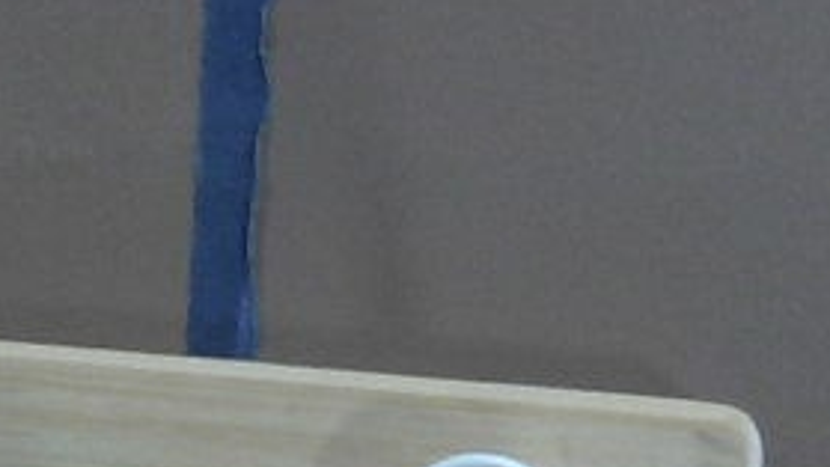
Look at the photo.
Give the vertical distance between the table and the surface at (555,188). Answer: 0 mm
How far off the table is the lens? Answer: 185 mm
